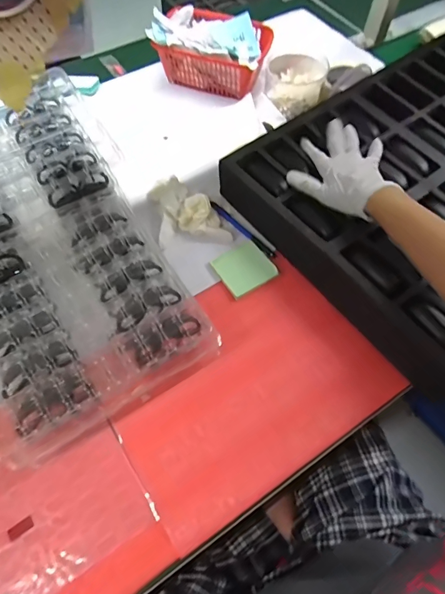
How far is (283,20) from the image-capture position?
3.454ft

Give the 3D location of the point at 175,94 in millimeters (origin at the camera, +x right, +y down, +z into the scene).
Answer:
(-97, -419, 811)

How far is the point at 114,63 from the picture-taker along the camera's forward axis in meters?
0.87

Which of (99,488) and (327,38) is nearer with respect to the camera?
(99,488)

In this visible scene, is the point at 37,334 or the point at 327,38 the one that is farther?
the point at 327,38

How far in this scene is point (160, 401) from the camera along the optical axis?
0.48 meters

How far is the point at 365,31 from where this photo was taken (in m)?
1.00

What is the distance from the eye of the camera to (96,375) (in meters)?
0.43

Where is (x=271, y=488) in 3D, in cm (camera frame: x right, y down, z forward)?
(5.6, 21.6, 44.5)

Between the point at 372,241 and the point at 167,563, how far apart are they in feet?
1.47

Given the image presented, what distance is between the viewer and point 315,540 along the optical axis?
21.36 inches

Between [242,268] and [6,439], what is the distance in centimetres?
35.9

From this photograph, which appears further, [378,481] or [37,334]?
[378,481]

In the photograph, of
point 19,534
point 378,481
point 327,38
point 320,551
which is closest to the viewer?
point 19,534

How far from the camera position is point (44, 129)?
1.978ft

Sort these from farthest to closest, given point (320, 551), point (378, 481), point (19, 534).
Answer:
point (378, 481)
point (320, 551)
point (19, 534)

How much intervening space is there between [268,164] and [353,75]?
308mm

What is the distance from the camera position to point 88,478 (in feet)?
1.47

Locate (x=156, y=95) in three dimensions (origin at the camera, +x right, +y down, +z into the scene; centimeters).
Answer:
(-13.5, -41.4, 80.6)

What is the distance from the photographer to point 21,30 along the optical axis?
0.24m

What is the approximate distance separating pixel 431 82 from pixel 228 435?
72.0 centimetres

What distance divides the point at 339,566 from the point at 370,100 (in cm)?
70.6

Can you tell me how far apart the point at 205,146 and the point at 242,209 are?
18.4 centimetres
